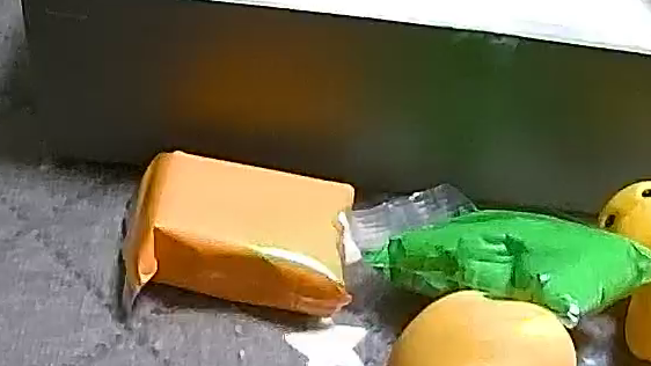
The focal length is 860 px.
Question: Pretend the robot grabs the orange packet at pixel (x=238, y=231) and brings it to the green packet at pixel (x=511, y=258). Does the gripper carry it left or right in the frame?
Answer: right

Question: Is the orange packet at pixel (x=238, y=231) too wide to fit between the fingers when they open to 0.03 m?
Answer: Yes

